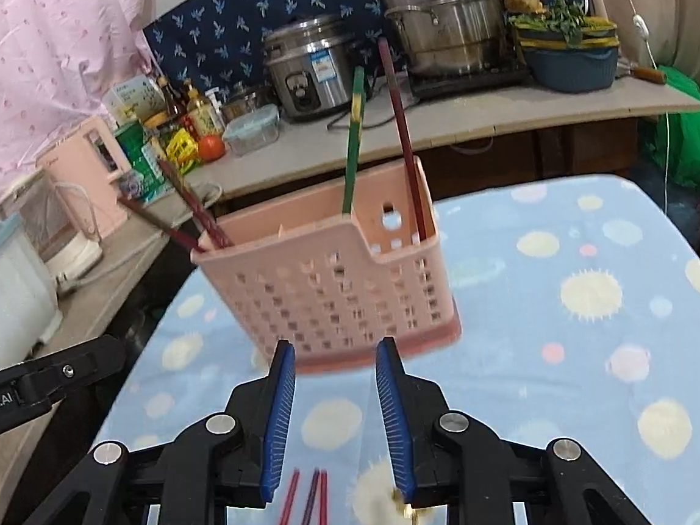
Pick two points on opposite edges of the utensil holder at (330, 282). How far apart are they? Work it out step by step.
Actual size ≈ 15.9 cm
Edge pixels: (300, 191), (354, 367)
Size in pixels = √((354 - 300)² + (367 - 191)²) = 184 px
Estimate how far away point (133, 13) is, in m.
0.960
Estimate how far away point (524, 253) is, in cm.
36.0
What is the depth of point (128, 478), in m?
0.060
